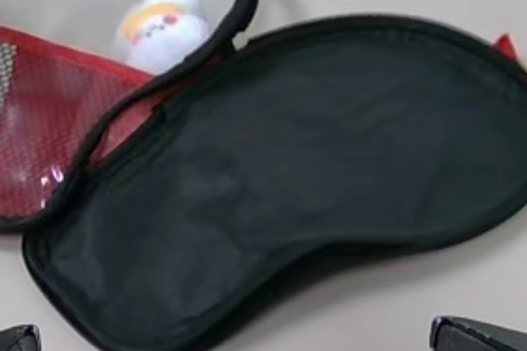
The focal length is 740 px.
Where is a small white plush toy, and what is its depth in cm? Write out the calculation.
Pixel: (165, 27)
Endpoints: (125, 60), (199, 0)
Size in the image = √((199 − 125)² + (60 − 0)²) = 95 px
Real size ≈ 5.6 cm
Depth = focal length × real size / size in the image = 740 × 5.6 / 95 = 43.6 cm
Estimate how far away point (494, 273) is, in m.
0.299
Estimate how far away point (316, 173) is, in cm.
34.6
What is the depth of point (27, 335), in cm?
10.0
